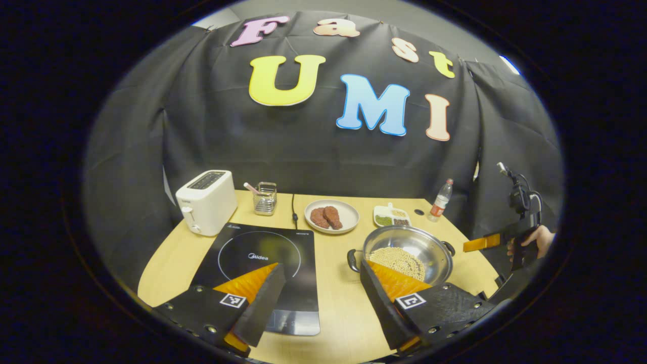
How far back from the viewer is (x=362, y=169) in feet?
2.61

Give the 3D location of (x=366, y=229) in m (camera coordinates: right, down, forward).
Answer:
(0.164, 0.183, 0.569)

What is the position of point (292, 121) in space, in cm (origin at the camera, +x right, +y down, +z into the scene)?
(-13.4, -33.3, 66.1)

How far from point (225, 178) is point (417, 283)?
604 millimetres

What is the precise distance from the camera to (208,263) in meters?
0.28

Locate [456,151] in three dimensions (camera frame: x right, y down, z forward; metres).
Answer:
(0.890, -0.266, 0.776)

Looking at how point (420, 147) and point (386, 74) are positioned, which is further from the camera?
point (420, 147)

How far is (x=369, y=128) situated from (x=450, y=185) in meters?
0.49

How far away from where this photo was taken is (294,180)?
78.8cm

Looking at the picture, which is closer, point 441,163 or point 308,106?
point 308,106

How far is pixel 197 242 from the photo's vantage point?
382mm

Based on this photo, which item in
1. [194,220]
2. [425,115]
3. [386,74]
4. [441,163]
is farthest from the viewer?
[441,163]

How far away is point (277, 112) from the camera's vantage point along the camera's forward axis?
0.64 m

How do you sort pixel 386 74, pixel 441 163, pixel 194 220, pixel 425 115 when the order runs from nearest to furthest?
pixel 194 220 → pixel 386 74 → pixel 425 115 → pixel 441 163

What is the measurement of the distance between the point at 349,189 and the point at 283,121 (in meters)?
0.50

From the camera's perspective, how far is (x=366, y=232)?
551 millimetres

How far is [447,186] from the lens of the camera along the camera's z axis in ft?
1.85

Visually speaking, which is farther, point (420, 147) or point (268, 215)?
point (420, 147)

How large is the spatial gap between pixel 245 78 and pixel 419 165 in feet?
3.46

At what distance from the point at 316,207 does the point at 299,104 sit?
51.7 centimetres

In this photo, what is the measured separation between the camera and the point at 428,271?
0.33 meters

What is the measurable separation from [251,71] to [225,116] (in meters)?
0.28

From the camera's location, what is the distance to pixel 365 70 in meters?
0.56
